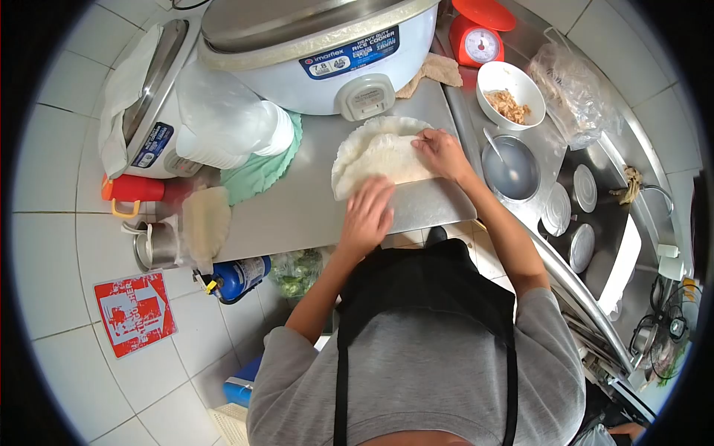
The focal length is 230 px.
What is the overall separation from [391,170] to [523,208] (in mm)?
345

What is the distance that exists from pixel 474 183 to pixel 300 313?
1.186 feet

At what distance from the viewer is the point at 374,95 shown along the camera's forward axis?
0.324m

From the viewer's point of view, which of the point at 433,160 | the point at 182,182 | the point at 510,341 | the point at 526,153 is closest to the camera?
the point at 510,341

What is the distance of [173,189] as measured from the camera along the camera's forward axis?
1.911ft

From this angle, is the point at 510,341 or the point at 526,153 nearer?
the point at 510,341

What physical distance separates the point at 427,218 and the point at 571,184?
635 millimetres

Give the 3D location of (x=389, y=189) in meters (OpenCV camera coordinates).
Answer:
(0.048, -0.065, 0.378)

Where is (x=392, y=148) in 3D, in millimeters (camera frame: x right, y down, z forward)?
(58, -150, 406)

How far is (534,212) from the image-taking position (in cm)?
44.3

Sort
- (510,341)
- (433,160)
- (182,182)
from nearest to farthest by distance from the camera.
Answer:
(510,341) < (433,160) < (182,182)

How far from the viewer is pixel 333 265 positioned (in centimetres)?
37.6

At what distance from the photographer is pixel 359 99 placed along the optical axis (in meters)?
0.323

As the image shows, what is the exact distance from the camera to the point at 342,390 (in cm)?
17.6

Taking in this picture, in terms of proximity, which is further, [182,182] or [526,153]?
[182,182]

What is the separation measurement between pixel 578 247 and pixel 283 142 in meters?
0.931

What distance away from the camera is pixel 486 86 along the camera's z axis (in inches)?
17.58

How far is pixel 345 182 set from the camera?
423 mm

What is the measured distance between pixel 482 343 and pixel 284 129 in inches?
18.55

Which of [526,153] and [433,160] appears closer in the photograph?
[433,160]

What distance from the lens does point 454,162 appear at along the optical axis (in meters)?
0.337

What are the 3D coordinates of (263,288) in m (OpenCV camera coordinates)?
(-0.550, 0.338, 1.168)

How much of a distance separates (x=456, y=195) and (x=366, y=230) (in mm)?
200
